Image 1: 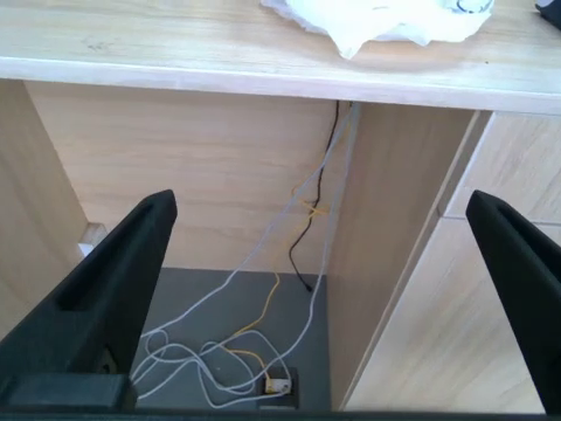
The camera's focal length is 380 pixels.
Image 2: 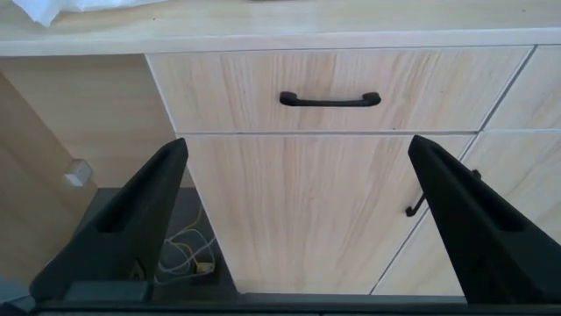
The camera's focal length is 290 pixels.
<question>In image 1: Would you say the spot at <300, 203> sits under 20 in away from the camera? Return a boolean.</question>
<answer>false</answer>
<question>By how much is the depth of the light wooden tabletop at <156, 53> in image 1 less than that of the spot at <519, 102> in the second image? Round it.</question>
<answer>4 in</answer>
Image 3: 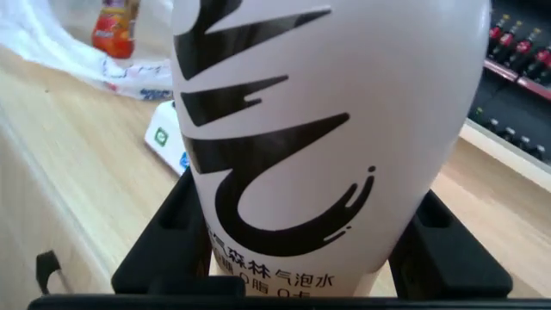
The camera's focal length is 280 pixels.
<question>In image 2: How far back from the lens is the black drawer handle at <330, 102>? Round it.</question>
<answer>about 15 in</answer>
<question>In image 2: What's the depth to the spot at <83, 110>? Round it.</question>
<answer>about 42 in</answer>
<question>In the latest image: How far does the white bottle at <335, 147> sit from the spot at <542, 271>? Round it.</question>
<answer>about 24 in</answer>
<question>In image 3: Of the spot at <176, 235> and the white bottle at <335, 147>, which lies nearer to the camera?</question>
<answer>the white bottle at <335, 147></answer>
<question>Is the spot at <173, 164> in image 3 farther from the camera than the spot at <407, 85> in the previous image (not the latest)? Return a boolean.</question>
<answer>false</answer>
